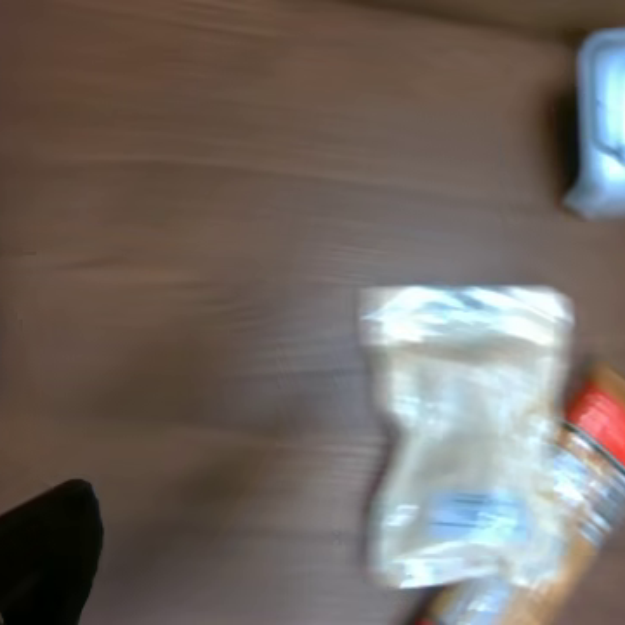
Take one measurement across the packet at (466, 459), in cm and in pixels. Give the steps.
Actual size ≈ 21.6 cm
Edges: (466, 287), (466, 577)
Size in pixels = 577 − 287 = 290 px
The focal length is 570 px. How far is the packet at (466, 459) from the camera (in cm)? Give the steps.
Distance from the camera = focal length × actual size / size in pixels = 570 × 21.6 / 290 = 42.5 cm
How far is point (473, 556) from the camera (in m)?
0.41
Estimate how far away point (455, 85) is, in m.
0.50
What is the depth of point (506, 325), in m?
0.42
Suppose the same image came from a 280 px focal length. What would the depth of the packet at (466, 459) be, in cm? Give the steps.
Distance from the camera = focal length × actual size / size in pixels = 280 × 21.6 / 290 = 20.9 cm
